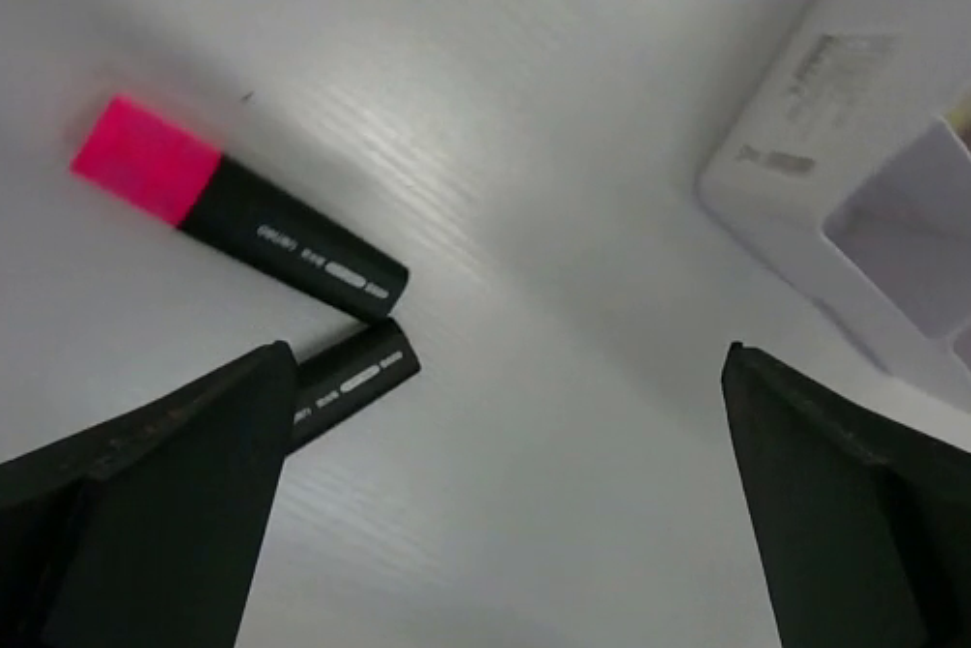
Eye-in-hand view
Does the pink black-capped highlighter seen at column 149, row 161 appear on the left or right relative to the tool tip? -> Left
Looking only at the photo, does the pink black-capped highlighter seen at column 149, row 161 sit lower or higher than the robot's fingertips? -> Higher
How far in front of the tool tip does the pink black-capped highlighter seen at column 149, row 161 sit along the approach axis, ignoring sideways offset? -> Approximately 7.9 centimeters
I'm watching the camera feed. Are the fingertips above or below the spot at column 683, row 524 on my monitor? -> Above
